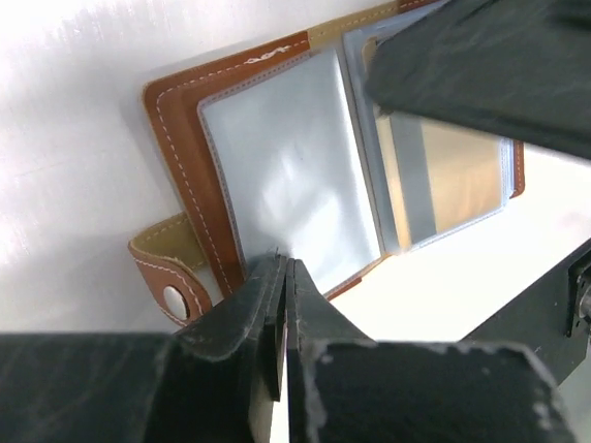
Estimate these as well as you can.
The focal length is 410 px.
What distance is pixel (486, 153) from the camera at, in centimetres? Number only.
16.3
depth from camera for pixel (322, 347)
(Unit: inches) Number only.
1.4
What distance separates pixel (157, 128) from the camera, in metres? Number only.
0.122
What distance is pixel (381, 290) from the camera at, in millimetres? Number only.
198
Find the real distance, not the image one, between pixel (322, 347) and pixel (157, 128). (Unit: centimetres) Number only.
10.6
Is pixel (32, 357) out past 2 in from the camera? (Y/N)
N.
